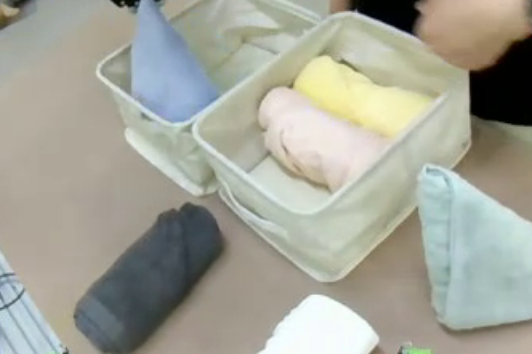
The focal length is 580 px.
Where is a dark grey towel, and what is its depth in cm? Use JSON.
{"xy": [122, 308], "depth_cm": 63.6}
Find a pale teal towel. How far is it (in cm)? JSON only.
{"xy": [495, 268], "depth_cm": 51.3}
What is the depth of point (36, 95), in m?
1.06
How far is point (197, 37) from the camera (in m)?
0.90
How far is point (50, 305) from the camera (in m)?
0.75
